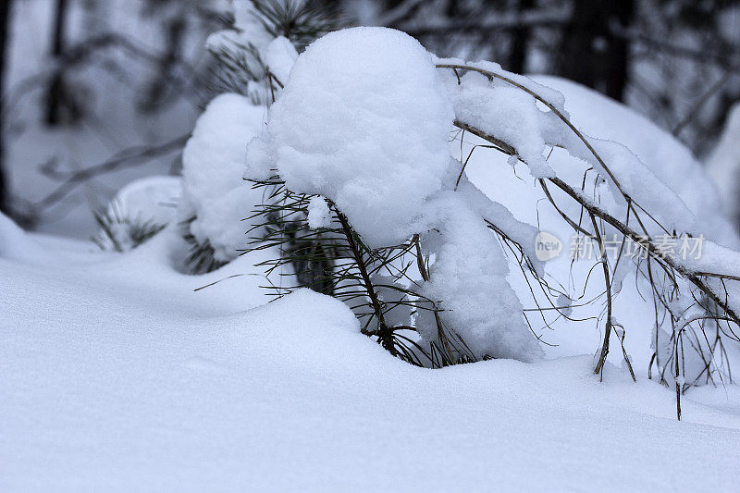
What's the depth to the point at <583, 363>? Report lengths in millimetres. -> About 1265 millimetres
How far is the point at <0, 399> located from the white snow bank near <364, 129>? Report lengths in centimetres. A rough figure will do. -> About 51 centimetres
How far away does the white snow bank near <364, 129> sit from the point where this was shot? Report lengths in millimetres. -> About 1223 millimetres
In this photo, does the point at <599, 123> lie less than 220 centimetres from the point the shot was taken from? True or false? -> True
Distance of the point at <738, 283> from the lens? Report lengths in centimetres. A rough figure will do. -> About 128 centimetres
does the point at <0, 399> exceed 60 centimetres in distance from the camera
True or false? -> True
